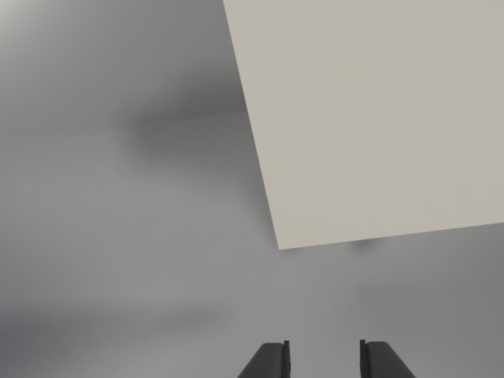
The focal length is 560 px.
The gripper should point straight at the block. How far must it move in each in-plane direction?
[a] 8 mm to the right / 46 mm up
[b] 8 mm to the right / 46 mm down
a
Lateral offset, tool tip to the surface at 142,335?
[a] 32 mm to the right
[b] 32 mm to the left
b
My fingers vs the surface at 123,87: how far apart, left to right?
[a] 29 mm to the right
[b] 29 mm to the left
b
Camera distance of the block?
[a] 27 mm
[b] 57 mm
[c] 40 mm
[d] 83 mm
c
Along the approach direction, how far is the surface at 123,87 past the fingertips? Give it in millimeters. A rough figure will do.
15 mm
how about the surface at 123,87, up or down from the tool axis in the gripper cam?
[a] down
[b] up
b
